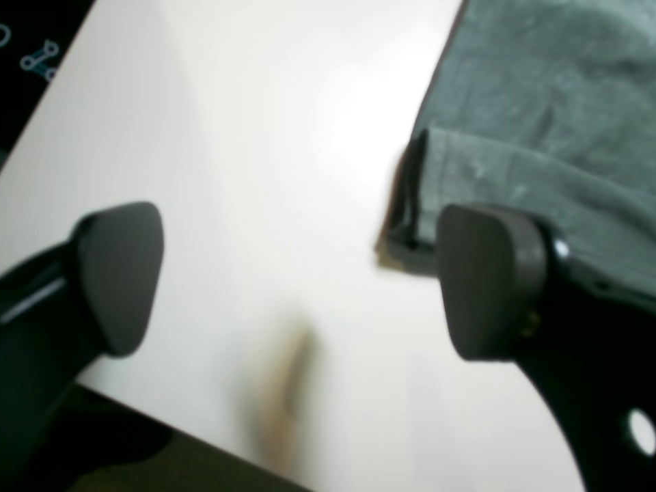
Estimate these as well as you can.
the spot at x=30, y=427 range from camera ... 2.3 in
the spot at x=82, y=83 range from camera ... 7.2 in
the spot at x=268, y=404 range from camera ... 6.7 in
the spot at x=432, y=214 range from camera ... 6.5 in
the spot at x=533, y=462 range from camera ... 7.1 in
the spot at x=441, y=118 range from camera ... 7.5 in
